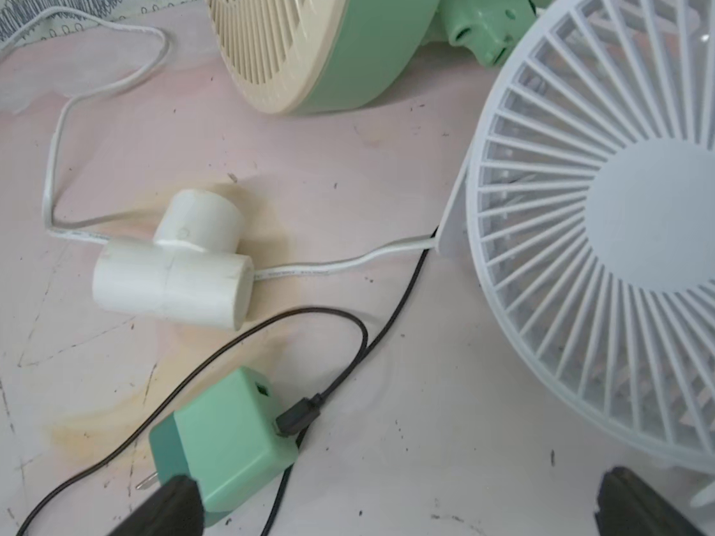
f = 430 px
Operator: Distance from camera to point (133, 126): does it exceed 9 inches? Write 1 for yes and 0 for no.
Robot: 1
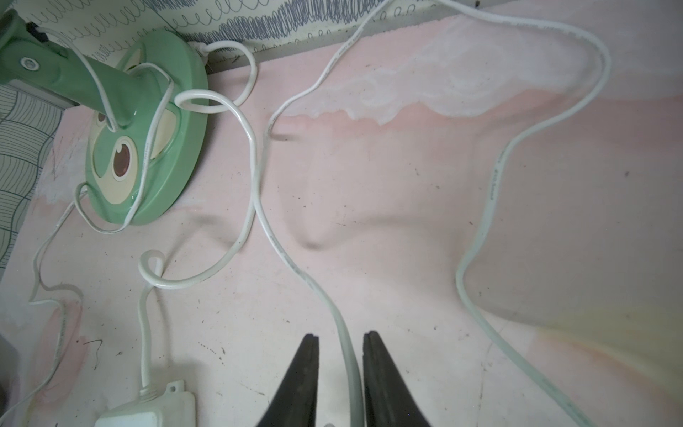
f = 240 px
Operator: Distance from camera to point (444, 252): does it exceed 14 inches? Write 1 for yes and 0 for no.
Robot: 0
